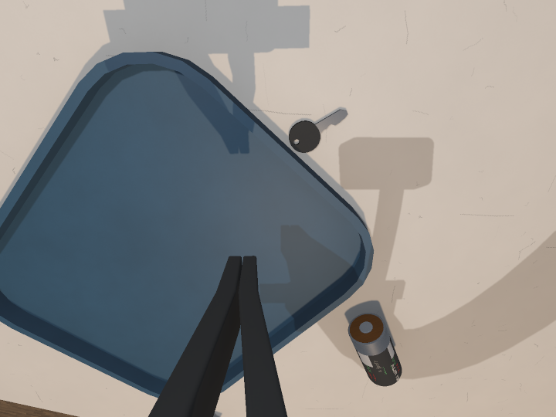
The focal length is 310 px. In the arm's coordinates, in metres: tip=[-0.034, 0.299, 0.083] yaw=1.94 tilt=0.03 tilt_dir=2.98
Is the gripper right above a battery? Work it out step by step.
Battery: pixel (375, 349)
Where the gripper would land: (253, 197)
Error right in the image ≈ 0.098 m
Error up in the image ≈ -0.130 m
Image right, in the arm's axes = (cos(yaw), sin(yaw)) = (cos(1.94), sin(1.94)) = (-0.361, 0.933)
Image up, in the arm's axes = (-sin(yaw), cos(yaw)) = (-0.933, -0.361)
Move = error right × image right + error up × image up = 0.098 × (-0.361, 0.933) + (-0.130) × (-0.933, -0.361) = (0.086, 0.138) m
New position = tip + move = (-0.034, 0.299) + (0.086, 0.138) = (0.052, 0.437) m
Length of the move = √(0.086² + 0.138²) = 0.163 m
Lined up (within 0.02 m)? 0.163 ≥ 0.02, so no
